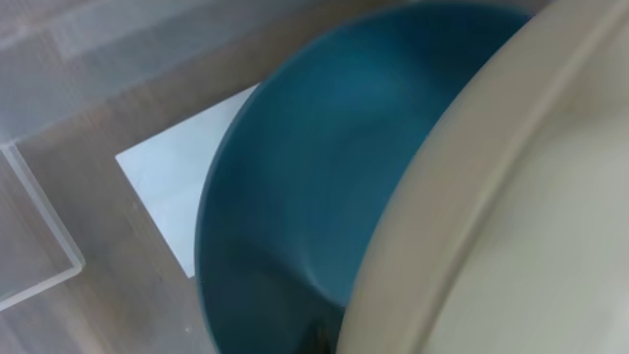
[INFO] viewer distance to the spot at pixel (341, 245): 8.5 inches.
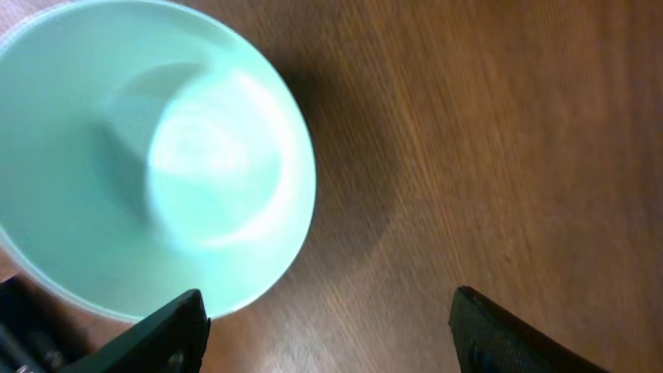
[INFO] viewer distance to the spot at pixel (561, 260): 7.5 inches.
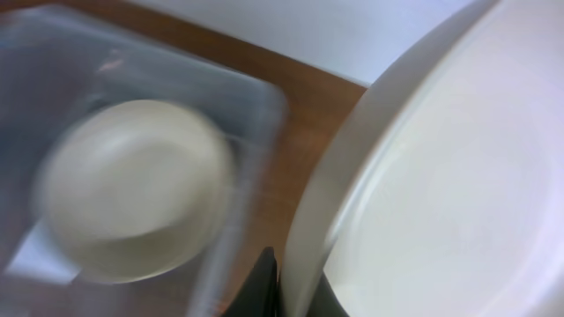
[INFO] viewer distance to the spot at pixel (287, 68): 19.1 inches.
